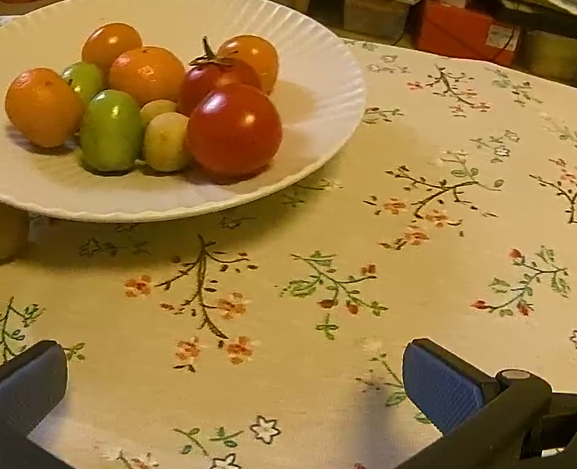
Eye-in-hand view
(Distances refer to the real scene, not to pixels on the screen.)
**Question:** Say how far point (120, 432) is from point (143, 172). Roughly is fine.
**Answer:** 4 inches

**Question:** At what distance from the camera does point (290, 457) appear? Roughly is fine.
**Answer:** 6 inches

**Question:** Tell me if point (55, 170) is farther away than point (120, 432). True or false?
**Answer:** true

**Question:** Could you estimate how far point (243, 313) is from the camera? Roughly is fine.
**Answer:** 7 inches

**Question:** What depth does the camera see point (2, 288) at? Roughly is fine.
**Answer:** 7 inches

**Question:** checking depth order, point (143, 172) or point (250, 345) nearer the camera?
**Answer:** point (250, 345)

